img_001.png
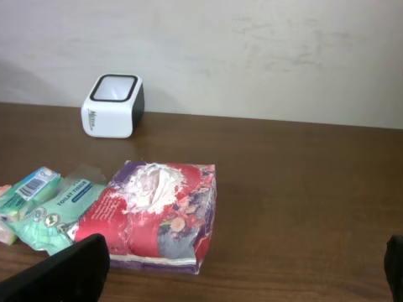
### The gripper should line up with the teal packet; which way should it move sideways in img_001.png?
Left

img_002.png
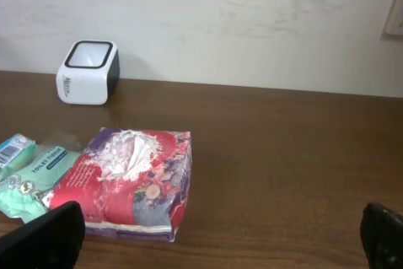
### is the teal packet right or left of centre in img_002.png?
Left

